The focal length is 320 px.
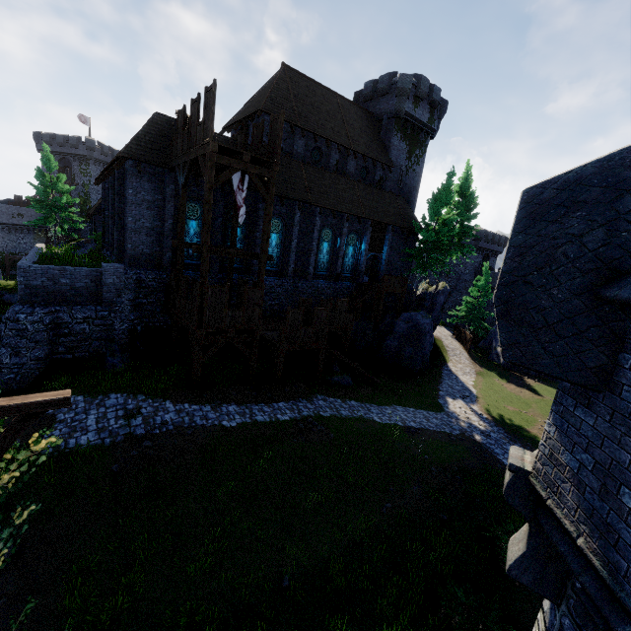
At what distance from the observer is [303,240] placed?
2522cm

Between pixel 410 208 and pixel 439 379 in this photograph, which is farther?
pixel 410 208

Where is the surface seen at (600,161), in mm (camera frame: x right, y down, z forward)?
(2495, -1349, 2758)

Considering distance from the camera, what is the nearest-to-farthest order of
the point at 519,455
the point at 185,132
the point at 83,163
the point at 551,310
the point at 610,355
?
the point at 610,355, the point at 551,310, the point at 519,455, the point at 185,132, the point at 83,163

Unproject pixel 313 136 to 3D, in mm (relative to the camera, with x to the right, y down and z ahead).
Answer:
(-209, -15199, 26797)

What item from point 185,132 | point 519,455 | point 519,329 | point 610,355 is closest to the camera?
point 610,355

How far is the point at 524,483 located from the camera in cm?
359

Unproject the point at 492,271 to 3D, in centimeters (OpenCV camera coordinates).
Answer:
(2996, -743, 5341)

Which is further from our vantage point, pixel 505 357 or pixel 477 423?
pixel 477 423

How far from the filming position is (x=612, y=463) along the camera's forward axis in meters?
2.58

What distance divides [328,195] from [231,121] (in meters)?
11.2

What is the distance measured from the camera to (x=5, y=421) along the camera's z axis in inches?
474

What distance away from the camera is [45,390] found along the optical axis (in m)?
14.2

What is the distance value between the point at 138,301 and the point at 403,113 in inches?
1191

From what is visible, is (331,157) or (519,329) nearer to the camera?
(519,329)

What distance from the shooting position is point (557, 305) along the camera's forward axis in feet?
9.90

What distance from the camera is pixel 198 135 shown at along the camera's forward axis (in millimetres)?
13953

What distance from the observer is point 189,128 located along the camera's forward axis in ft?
48.3

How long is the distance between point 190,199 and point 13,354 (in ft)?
39.3

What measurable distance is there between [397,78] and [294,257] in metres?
22.5

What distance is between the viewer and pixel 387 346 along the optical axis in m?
30.6

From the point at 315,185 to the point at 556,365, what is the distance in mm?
24833

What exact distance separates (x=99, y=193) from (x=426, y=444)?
69031 mm
